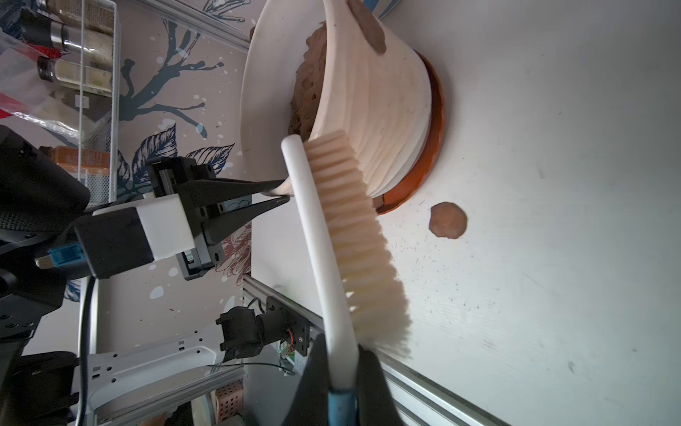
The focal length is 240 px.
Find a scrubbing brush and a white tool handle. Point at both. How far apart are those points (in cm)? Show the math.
Scrubbing brush: pixel (360, 289), depth ≈ 8.8 cm
White tool handle: pixel (341, 342), depth ≈ 7.6 cm
Offset in the image plane ≈ 1.4 cm
Depth offset = 8.8 − 7.6 = 1.2 cm
Total distance = √(offset in the image plane² + depth offset²) = √(1.4² + 1.2²) = 1.8 cm
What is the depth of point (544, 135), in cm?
21.7
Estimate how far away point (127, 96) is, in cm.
62.5
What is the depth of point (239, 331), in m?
0.474
